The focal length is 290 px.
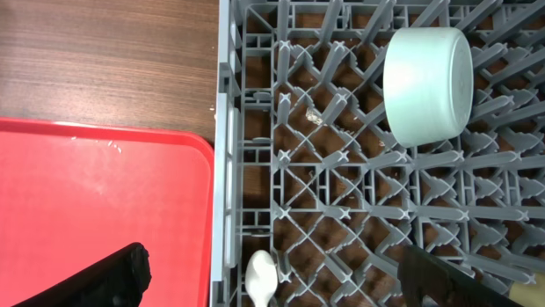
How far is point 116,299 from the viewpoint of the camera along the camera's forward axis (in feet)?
0.258

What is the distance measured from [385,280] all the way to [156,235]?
268 mm

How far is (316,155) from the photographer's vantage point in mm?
331

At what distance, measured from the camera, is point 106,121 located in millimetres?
356

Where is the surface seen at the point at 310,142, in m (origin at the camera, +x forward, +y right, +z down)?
(0.313, 0.042, -0.012)

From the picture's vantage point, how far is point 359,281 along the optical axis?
12.08 inches

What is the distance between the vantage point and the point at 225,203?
249mm

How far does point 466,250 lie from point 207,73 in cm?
37.1

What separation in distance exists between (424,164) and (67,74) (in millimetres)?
448

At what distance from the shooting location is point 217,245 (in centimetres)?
23.4

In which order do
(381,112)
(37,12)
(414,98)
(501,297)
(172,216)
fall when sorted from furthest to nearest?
(37,12), (172,216), (381,112), (414,98), (501,297)

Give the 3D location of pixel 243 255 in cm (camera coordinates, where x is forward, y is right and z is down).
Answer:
(32.6, -3.3, 11.6)

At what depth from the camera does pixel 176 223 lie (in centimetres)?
33.4

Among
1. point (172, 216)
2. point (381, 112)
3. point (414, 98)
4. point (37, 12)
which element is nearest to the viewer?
point (414, 98)

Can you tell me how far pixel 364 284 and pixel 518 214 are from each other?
6.49 inches

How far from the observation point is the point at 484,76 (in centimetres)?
34.4

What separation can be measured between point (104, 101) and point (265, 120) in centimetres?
20.6

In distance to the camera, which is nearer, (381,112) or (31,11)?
(381,112)

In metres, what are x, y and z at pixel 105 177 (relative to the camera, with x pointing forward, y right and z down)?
(0.343, -0.201, 0.029)

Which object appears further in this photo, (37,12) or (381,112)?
(37,12)

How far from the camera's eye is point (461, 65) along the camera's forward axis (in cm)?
24.6

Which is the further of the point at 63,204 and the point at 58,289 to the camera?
the point at 63,204

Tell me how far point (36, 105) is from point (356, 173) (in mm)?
407
